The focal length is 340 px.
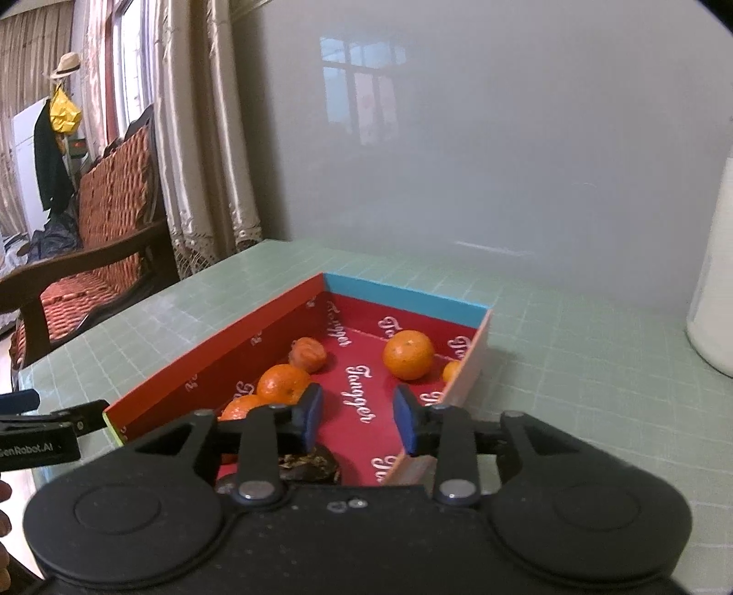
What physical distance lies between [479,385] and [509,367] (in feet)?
0.122

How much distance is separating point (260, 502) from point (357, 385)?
0.214m

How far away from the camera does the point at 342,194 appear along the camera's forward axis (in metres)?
0.557

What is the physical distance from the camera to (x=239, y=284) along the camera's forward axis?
18.24 inches

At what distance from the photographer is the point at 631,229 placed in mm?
303

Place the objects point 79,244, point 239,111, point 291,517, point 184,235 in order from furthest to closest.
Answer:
point 79,244 > point 184,235 > point 239,111 > point 291,517

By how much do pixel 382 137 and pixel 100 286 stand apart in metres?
1.184

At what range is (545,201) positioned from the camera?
0.364 meters

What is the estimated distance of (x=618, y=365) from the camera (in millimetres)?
243

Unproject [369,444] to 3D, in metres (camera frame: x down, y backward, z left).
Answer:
(0.087, -0.213, -0.008)

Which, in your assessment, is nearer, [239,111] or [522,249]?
[522,249]

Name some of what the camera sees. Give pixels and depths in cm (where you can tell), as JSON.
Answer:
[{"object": "red cardboard box", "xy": [403, 298], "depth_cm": 28.5}, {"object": "dark shrivelled fruit", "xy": [311, 464], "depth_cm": 17.1}, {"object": "white container", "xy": [714, 284]}]

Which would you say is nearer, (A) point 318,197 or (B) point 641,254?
(B) point 641,254

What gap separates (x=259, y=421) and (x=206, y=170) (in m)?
0.672

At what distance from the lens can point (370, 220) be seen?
548 millimetres

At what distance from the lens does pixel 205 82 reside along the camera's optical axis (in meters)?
0.525

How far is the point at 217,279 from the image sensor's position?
1.603 feet

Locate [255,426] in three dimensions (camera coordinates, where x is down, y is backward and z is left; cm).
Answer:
(2.9, -8.2, 2.6)
